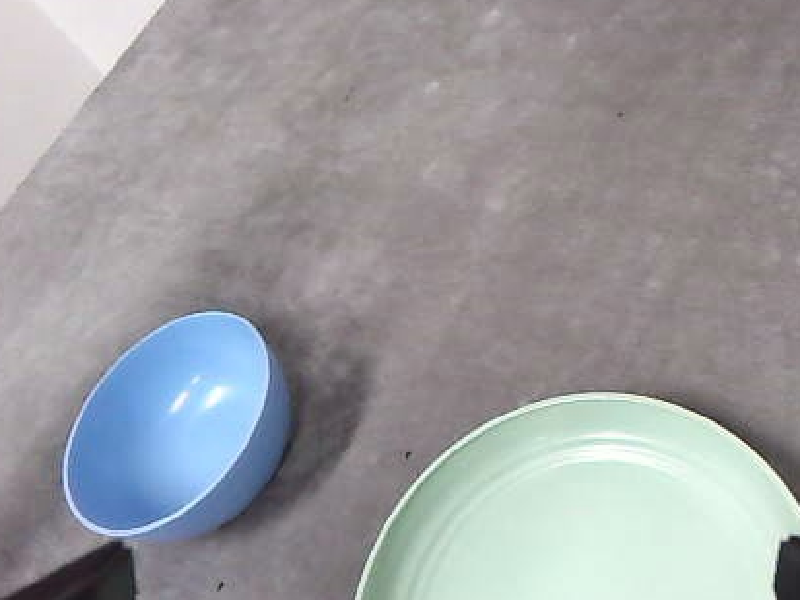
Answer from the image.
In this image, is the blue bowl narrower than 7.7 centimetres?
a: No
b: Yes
a
